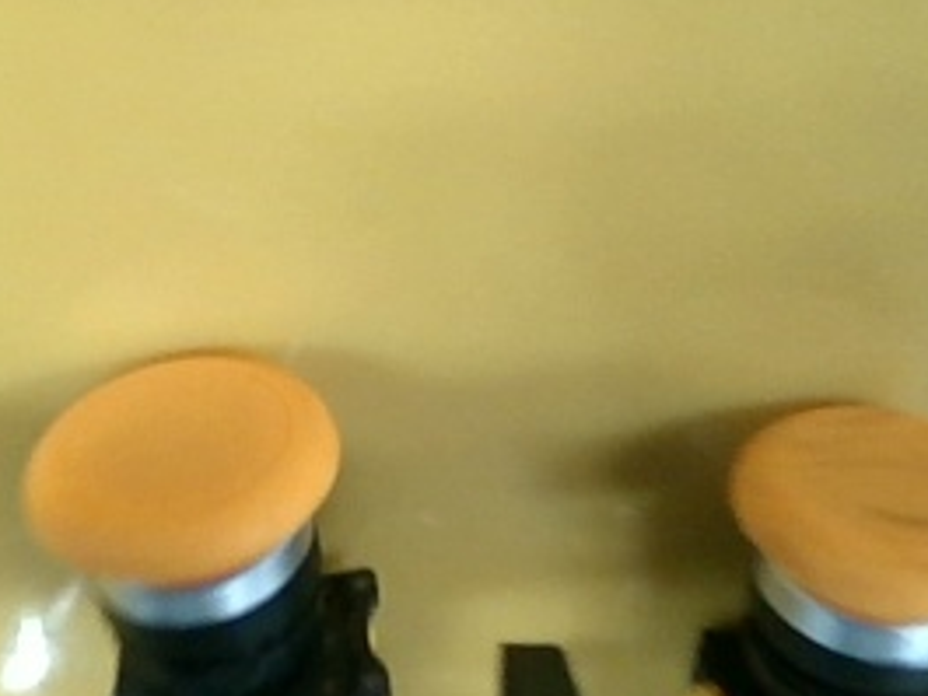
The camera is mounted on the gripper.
To land on the yellow tray @ (597, 1), should the orange-yellow cap @ (190, 463) move up or down on screen?
a: down
b: up
b
The orange-yellow cap @ (190, 463) is the target. Which way does the yellow tray @ (597, 1) have to move in the image to reach it, right or left?
a: left
b: right
a
From what you can see, is the orange-yellow cap @ (190, 463) narrow enough to fit between fingers opened to 2 inches?
a: No
b: Yes
b
